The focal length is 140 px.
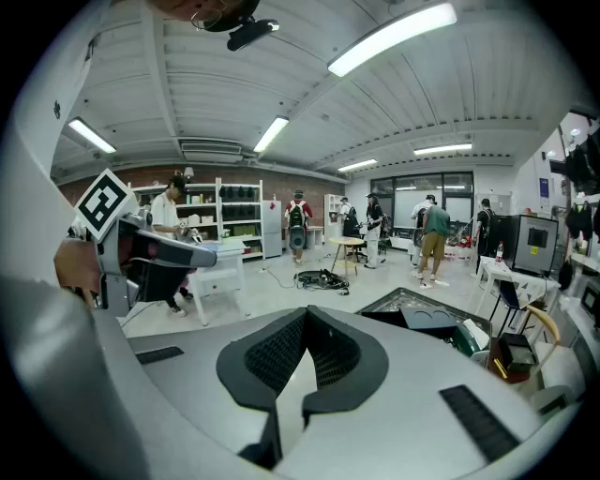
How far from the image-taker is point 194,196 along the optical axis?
260.3cm

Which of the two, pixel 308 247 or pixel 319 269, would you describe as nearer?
pixel 319 269

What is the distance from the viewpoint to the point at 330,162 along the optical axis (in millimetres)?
3790

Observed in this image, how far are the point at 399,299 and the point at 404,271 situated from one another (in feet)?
7.769

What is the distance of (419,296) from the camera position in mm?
705

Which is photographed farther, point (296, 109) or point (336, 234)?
point (336, 234)

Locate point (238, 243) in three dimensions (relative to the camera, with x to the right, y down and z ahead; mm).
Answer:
(-874, 48, 1722)

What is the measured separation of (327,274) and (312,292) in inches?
16.93

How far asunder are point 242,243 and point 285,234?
8.506ft

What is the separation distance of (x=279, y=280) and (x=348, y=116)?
10.322 feet

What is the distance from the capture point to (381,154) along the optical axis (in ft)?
10.856

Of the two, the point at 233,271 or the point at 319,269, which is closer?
the point at 233,271

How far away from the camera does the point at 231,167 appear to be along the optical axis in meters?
3.263

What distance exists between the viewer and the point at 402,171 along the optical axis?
3846mm

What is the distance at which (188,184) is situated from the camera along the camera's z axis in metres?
2.314

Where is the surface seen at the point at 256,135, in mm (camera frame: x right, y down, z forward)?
(-1060, -2205, 2514)

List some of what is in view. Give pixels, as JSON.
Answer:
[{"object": "mesh table", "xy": [397, 301]}]

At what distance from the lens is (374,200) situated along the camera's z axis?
2.731 meters
